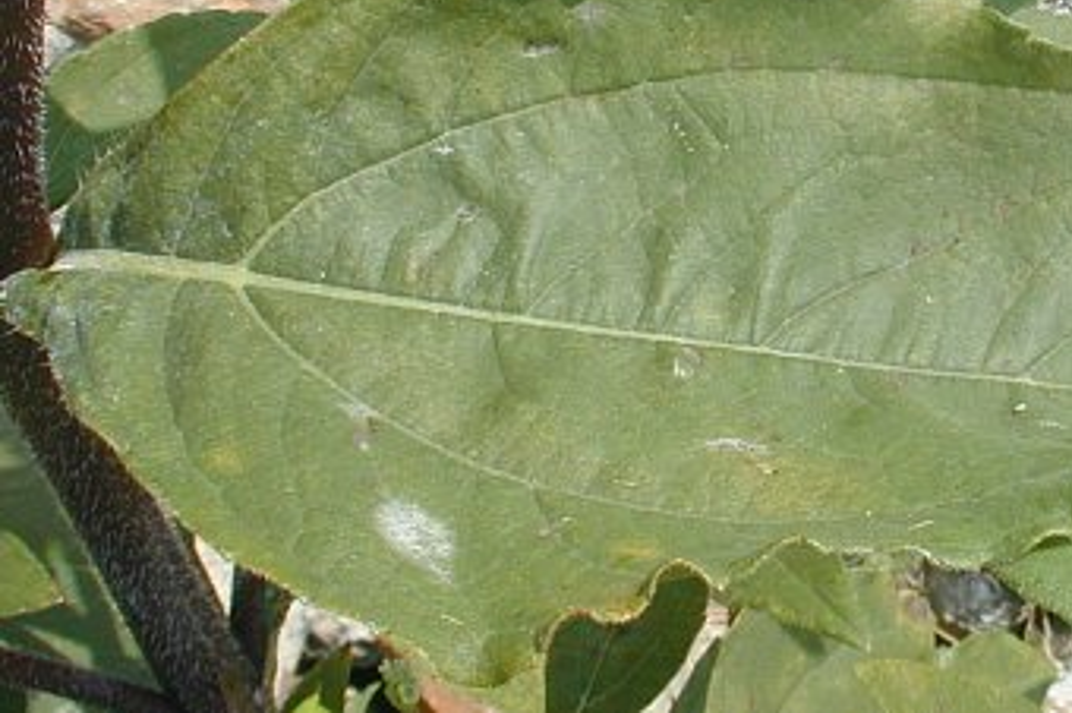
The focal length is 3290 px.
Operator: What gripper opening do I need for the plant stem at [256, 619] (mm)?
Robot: Around 8 millimeters, I'd say.
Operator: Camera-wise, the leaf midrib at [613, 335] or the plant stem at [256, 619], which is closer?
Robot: The leaf midrib, by the look of it.
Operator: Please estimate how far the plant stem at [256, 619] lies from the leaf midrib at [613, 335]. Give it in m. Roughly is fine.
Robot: Around 0.11 meters, point to point.
